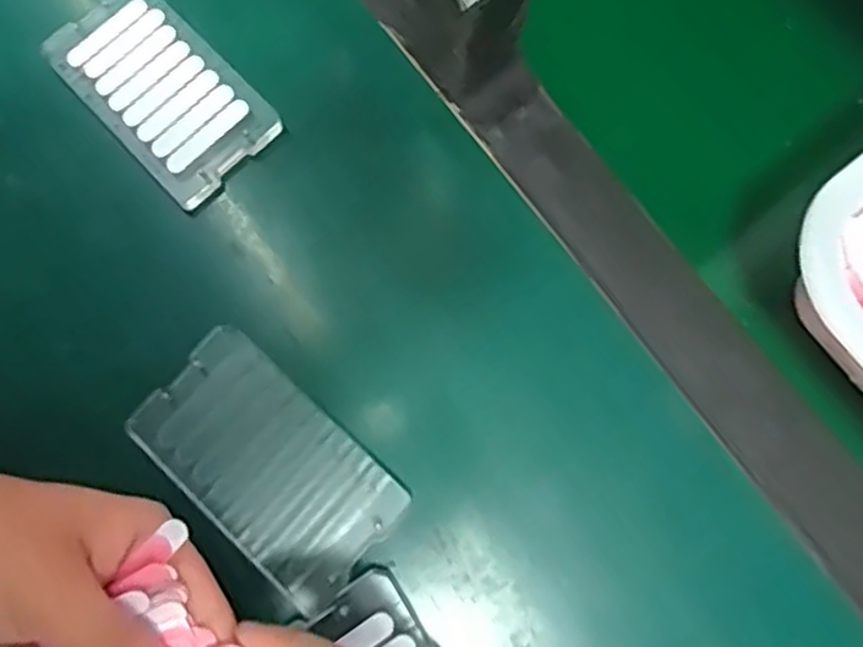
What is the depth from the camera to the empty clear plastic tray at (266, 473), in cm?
36.3
